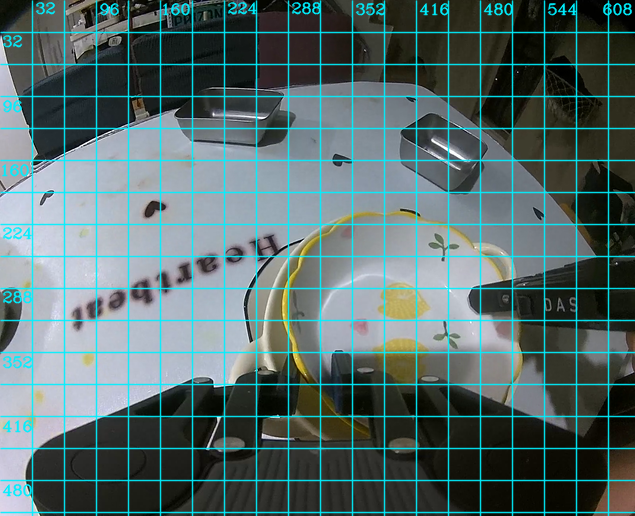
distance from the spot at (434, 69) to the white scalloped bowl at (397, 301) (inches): 115.5
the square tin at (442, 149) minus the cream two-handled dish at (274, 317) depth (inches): 9.3
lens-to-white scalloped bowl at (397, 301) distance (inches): 7.7
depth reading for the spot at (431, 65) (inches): 79.7
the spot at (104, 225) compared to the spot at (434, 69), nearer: spot at (104, 225)
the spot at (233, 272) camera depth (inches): 10.0
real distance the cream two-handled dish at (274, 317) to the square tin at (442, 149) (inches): 15.7
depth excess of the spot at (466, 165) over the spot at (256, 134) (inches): 2.1
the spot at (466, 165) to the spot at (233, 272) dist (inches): 14.6
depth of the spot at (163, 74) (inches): 23.0
